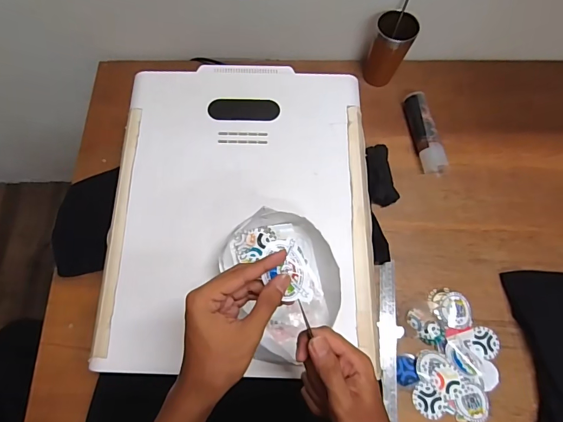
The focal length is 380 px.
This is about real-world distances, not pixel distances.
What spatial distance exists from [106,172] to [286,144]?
0.415 metres

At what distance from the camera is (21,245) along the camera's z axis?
1.510 m

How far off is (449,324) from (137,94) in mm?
702

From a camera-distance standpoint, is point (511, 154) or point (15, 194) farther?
point (15, 194)

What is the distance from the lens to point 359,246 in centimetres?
58.1

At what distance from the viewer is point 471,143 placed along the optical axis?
0.855m

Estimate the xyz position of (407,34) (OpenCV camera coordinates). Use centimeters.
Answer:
(25.1, -35.6, 78.6)

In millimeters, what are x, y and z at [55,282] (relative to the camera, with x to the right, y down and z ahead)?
(-430, 136, 682)

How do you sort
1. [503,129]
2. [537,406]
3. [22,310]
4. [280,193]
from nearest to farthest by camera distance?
[280,193] → [537,406] → [503,129] → [22,310]

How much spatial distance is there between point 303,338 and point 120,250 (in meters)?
0.322

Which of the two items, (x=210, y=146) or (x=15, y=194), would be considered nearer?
(x=210, y=146)

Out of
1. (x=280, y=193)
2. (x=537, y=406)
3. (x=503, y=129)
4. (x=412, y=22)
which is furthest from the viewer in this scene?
(x=503, y=129)

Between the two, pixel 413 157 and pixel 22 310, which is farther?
pixel 22 310

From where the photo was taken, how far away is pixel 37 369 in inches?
24.48

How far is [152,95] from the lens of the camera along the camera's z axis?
64.9 cm

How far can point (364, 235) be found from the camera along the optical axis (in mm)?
590

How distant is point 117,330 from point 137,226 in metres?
0.151

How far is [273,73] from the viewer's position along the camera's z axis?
2.235ft

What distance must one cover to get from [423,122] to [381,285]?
355mm

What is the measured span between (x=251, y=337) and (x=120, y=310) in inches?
10.92

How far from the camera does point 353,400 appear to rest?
35.4 centimetres

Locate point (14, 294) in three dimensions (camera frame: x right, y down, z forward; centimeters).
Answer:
(-107.0, 33.3, 142.4)

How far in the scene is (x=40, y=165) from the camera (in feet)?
5.541
